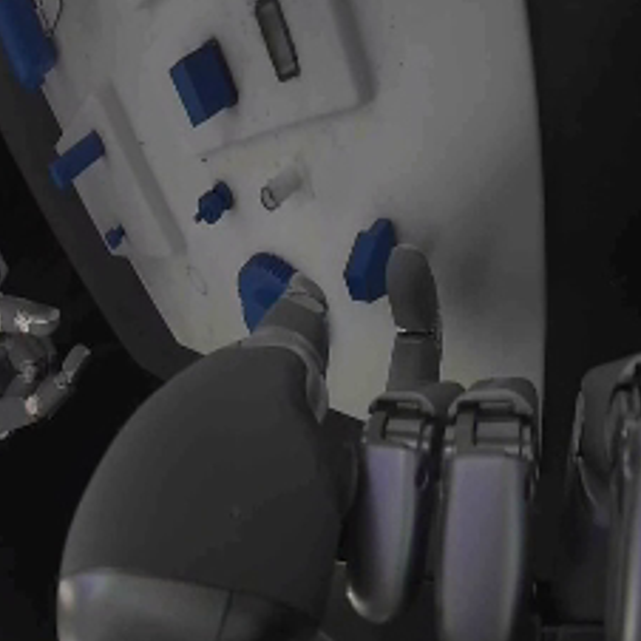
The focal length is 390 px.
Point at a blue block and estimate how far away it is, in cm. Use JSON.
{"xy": [202, 80], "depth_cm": 12.8}
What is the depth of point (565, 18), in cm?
7.4
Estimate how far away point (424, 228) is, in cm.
13.7
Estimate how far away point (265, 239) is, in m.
0.203
